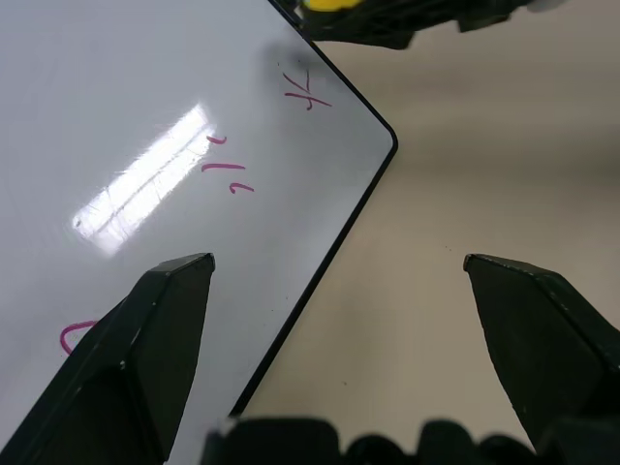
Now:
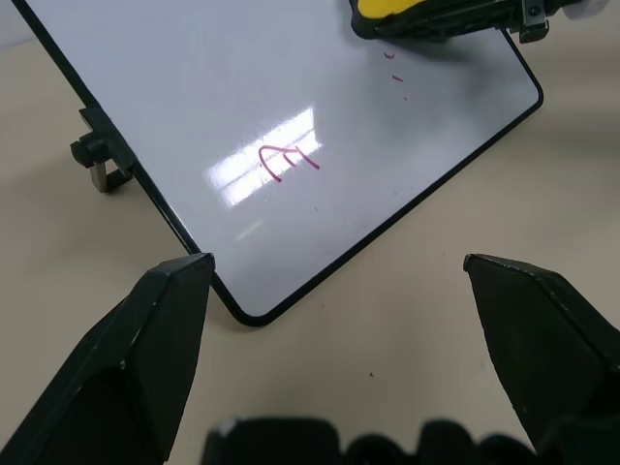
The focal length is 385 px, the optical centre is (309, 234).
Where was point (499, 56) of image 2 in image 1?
[345, 106]
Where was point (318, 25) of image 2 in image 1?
[114, 131]
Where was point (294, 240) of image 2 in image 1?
hidden
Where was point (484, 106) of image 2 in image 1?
[343, 166]
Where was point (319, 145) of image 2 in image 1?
hidden
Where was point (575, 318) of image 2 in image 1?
on the gripper
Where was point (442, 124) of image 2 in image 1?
[302, 205]
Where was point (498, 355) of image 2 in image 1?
on the gripper
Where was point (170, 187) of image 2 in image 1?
out of view
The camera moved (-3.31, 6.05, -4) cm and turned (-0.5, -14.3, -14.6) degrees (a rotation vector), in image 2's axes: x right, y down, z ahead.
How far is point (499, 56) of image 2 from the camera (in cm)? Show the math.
Same point in image 1: (345, 106)
Lens distortion: small
Corrected for the turn = (345, 106) rotated by (0.5, 14.3, 14.6) degrees = (480, 120)
Disparity in y = 120 - 56 = 64 px
Pixels from centre = 120 - 234 = -114 px
Depth = (focal length * move down - pixels from centre * move ahead) / disparity = (385 * 6.05 - (-114) * (-4)) / 64 = (2329.25 - 456) / 64 = 1873.25 / 64 = 29.3 cm
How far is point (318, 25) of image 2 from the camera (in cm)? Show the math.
Same point in image 1: (114, 131)
Lens distortion: small
Corrected for the turn = (114, 131) rotated by (0.5, 14.3, 14.6) degrees = (251, 105)
Disparity in y = 105 - 25 = 80 px
Pixels from centre = 105 - 234 = -129 px
Depth = (focal length * move down - pixels from centre * move ahead) / disparity = (385 * 6.05 - (-129) * (-4)) / 80 = (2329.25 - 516) / 80 = 1813.25 / 80 = 22.7 cm
